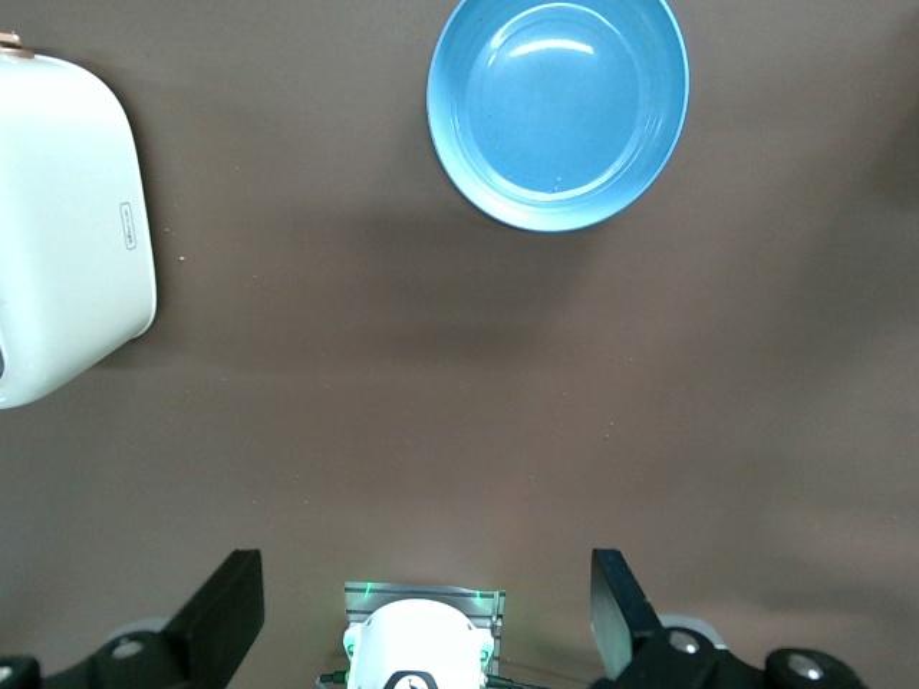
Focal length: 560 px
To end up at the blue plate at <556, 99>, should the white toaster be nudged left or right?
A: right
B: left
A
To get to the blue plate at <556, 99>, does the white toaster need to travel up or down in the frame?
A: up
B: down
A
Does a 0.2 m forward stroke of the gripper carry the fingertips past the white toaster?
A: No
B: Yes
A
